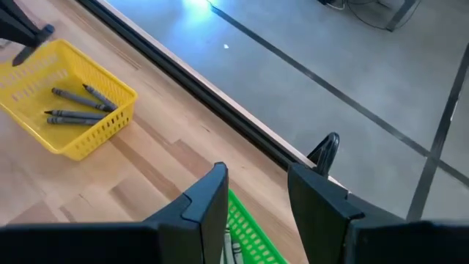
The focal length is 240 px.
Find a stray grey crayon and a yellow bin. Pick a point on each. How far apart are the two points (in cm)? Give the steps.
Stray grey crayon: pixel (59, 113), depth ≈ 32.1 cm
Yellow bin: pixel (59, 68), depth ≈ 34.3 cm
Gap in the image plane ≈ 6.9 cm
Depth gap = 34.3 − 32.1 = 2.2 cm
Straight-line distance = √(gap in the image plane² + depth gap²) = √(6.9² + 2.2²) = 7.2 cm
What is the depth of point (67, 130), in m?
0.317
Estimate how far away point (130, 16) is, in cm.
177.2
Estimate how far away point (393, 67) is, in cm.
208.0
